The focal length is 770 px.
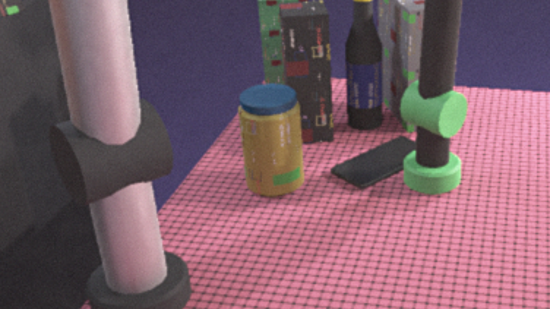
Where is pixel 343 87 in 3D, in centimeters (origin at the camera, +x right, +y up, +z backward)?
(12.8, 12.5, -142.6)

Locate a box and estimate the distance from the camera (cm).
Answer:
(309, 66), 117.3 cm

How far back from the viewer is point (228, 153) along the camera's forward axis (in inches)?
48.31

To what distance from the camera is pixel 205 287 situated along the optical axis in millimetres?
929

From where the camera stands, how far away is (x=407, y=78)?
120.2 centimetres

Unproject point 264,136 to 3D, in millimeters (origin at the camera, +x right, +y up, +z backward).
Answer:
(-13, 23, -1049)

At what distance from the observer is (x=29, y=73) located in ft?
4.29

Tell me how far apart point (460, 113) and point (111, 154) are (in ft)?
1.59

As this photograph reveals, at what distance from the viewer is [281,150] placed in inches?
41.74

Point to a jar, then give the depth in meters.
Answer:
[271, 139], 1.050 meters

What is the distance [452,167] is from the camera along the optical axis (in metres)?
1.06

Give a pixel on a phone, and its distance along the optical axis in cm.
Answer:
[375, 163], 114.6 cm

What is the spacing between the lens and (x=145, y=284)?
87.4cm

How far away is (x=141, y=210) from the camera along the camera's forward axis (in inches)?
32.88
